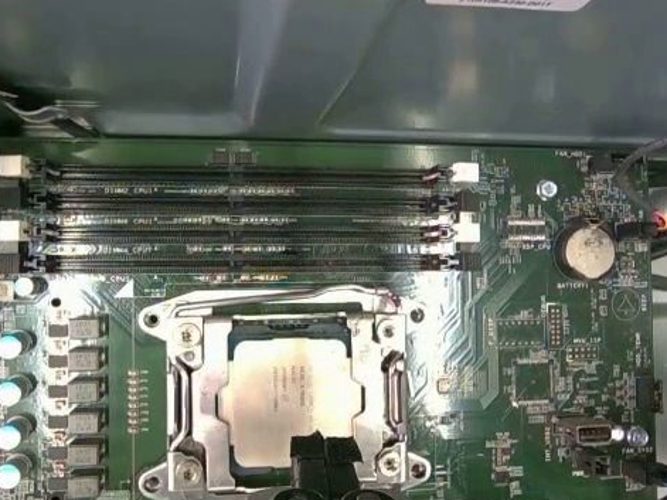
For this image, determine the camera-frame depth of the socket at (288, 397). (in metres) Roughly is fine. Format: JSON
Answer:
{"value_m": 0.19}
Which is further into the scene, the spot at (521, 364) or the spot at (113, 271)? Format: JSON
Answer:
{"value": "spot at (521, 364)"}
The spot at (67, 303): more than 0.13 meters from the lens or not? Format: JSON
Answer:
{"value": true}
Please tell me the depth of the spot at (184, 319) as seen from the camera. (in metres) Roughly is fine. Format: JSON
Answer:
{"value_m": 0.19}
